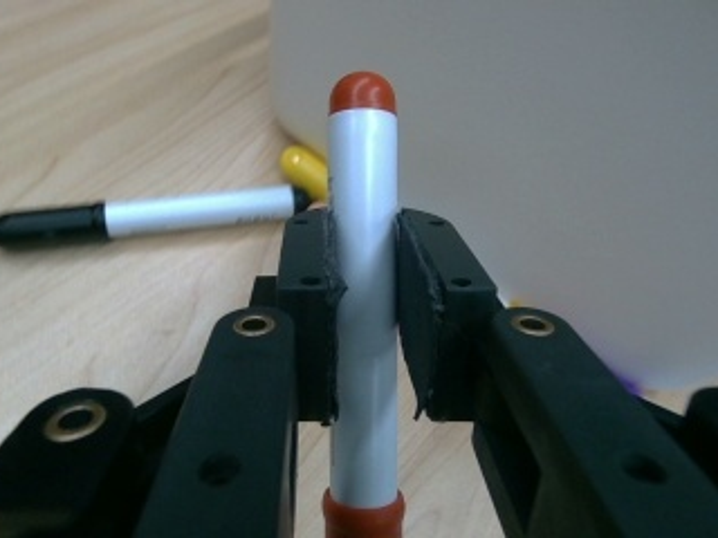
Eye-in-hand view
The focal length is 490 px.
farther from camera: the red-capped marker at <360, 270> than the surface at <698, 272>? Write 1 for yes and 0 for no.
0
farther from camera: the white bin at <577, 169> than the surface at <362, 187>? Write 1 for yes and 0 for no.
1
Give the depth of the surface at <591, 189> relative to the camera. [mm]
Roughly 157 millimeters
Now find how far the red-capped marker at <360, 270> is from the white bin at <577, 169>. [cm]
Roughly 8.9 centimeters
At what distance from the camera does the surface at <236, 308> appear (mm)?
Roughly 203 millimeters
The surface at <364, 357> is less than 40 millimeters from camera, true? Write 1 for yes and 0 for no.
0
